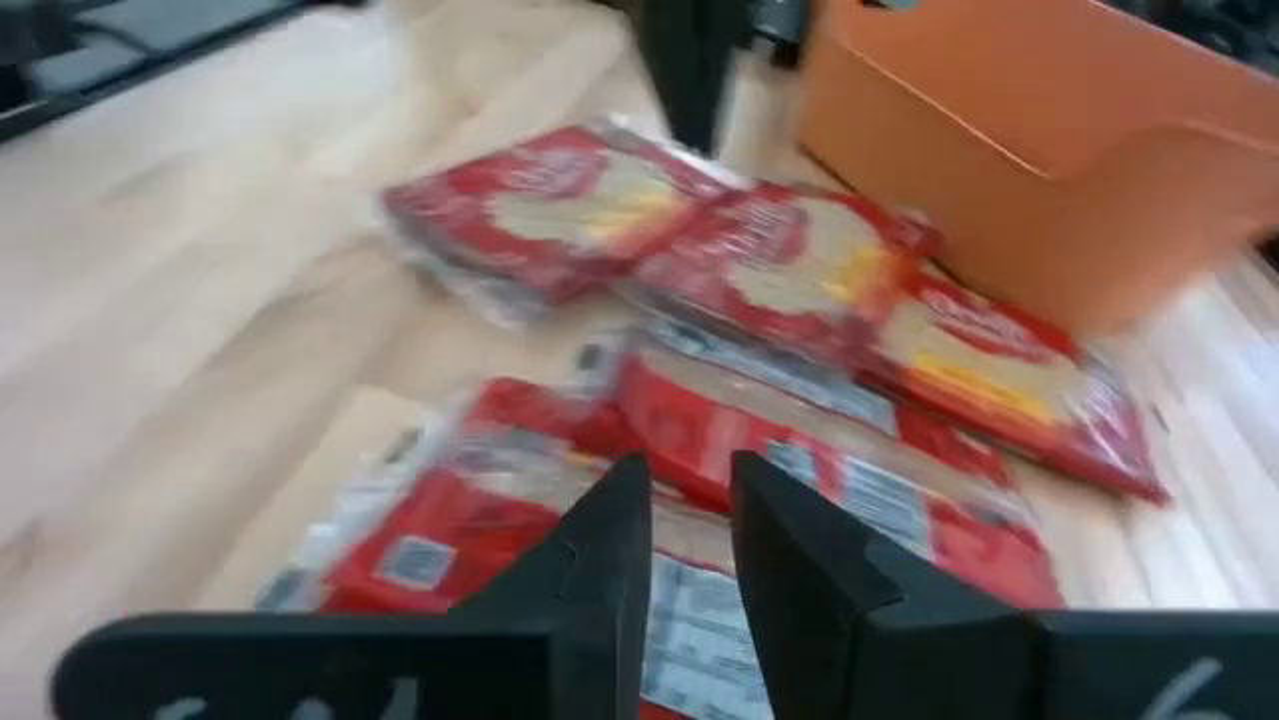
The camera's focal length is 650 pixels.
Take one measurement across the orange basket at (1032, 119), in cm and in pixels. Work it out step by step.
Physical span ≈ 26.4 cm
Opposite edges: (810, 49), (1257, 239)
Span in the image = √((1257 - 810)² + (239 - 49)²) = 486 px
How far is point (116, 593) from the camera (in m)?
0.16
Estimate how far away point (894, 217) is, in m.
0.36
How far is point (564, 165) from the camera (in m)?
0.34
